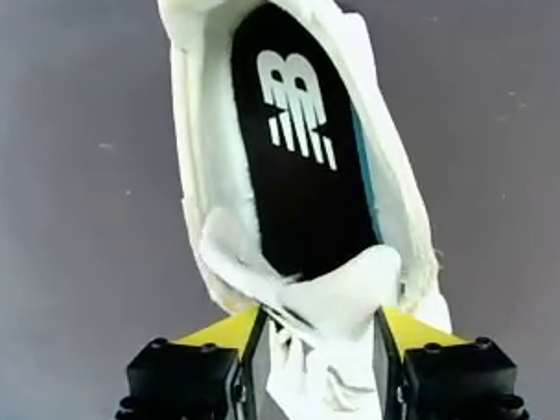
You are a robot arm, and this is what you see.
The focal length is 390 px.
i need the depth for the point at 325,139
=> 6.9 in.
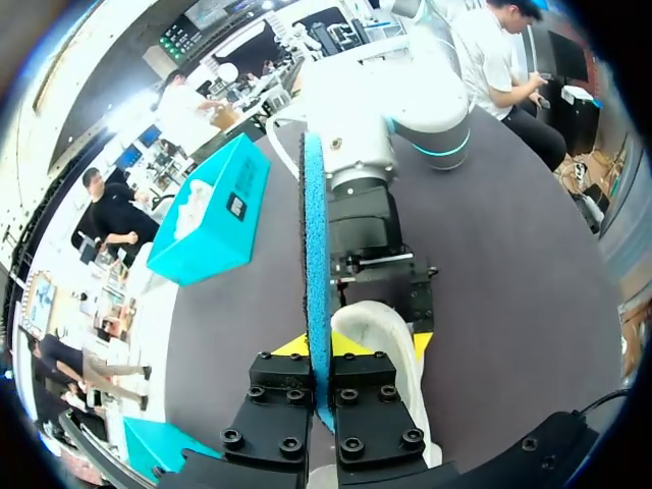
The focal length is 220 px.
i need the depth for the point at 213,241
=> 14.6 in.
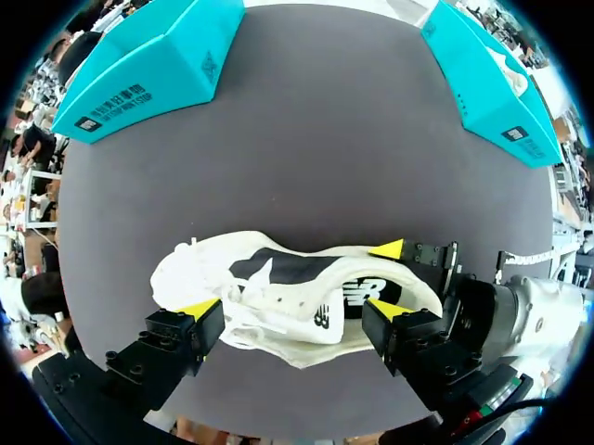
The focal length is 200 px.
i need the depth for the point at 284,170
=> 8.7 in.
